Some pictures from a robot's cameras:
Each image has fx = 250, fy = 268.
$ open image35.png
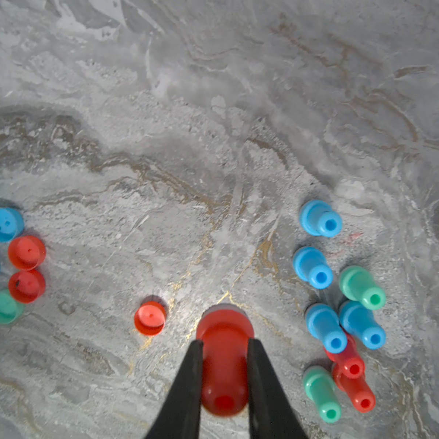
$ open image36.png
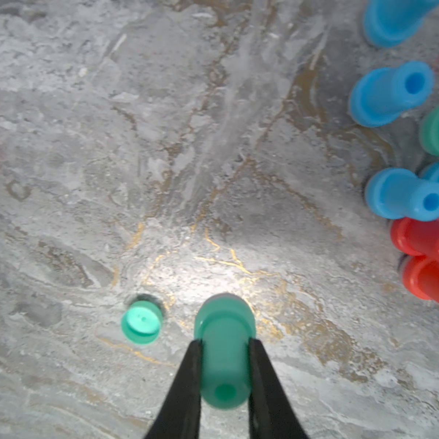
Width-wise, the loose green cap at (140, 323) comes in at 3cm.
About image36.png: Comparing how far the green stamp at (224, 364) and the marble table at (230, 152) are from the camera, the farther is the marble table.
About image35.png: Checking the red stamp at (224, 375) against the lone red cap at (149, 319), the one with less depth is the red stamp.
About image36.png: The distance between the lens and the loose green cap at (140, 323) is 16cm.
